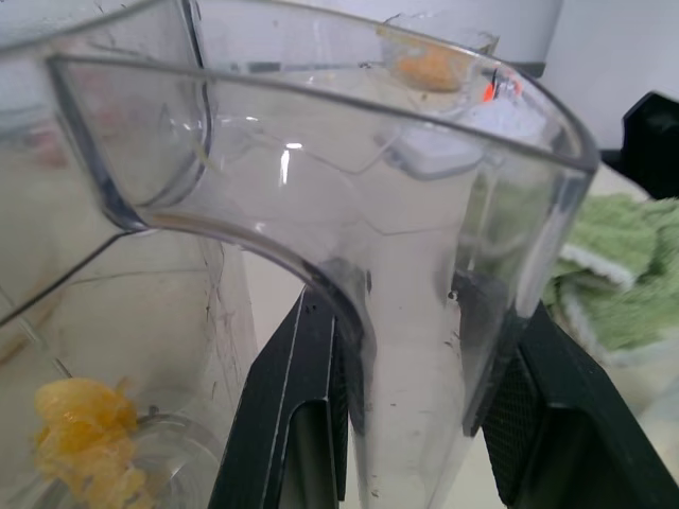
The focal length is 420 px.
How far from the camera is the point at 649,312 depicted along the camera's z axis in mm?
247

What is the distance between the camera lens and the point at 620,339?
0.247m

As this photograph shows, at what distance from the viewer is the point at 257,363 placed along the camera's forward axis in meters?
0.066

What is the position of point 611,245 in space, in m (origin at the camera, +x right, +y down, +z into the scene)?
(0.165, -0.005, 0.251)

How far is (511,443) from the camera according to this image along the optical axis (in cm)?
6.5

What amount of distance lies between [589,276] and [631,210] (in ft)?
0.209

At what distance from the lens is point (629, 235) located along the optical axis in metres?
0.255

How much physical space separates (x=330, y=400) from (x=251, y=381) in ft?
0.040

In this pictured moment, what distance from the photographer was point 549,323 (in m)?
0.072

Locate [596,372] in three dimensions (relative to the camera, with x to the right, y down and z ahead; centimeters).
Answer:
(4.0, 1.8, 6.4)

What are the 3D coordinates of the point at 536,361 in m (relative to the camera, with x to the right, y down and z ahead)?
(0.031, 0.016, 0.064)

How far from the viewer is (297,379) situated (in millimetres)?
62

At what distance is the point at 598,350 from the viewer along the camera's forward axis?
0.800ft

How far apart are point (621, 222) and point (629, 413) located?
0.817 ft

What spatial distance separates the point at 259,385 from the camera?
0.203ft
